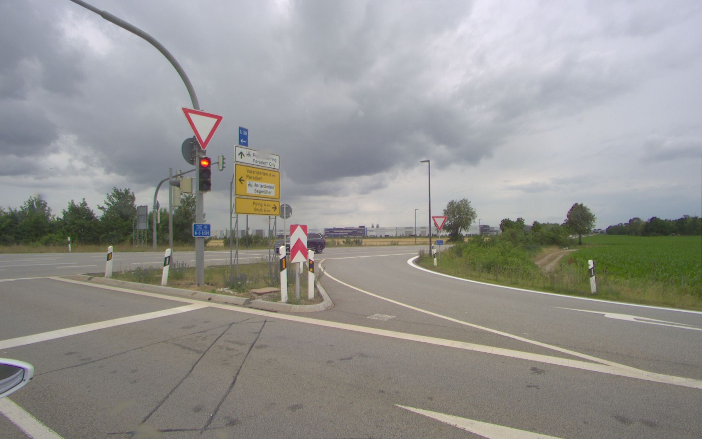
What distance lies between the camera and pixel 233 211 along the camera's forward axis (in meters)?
12.5

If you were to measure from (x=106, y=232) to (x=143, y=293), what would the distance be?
121ft

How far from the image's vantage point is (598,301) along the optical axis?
9.30 metres

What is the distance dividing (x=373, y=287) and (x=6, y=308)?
26.6 feet

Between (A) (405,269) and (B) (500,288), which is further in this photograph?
(A) (405,269)

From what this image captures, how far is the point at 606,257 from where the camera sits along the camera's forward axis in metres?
36.1

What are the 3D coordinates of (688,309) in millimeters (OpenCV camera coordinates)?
(7794, 1853, 8302)

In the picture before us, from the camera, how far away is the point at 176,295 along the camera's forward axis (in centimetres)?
832

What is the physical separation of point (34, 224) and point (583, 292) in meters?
46.8

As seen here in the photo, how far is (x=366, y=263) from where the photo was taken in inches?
851

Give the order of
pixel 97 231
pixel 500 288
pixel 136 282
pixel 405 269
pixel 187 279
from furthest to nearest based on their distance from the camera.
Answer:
1. pixel 97 231
2. pixel 405 269
3. pixel 500 288
4. pixel 187 279
5. pixel 136 282

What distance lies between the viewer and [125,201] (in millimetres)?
41721

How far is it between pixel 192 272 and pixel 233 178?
151 inches

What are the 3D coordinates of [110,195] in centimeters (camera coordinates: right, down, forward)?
(-2698, -333, 4015)

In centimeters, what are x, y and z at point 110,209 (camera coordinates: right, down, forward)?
(-2718, -187, 4049)

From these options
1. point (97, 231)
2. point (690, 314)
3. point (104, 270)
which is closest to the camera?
point (690, 314)

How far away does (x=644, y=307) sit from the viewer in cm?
841

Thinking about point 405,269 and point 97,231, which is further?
point 97,231

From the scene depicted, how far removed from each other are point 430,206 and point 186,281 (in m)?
19.5

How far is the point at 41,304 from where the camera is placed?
7341 mm

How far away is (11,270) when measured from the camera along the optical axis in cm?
1326

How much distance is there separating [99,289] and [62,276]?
162 inches

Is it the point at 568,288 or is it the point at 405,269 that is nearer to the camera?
the point at 568,288
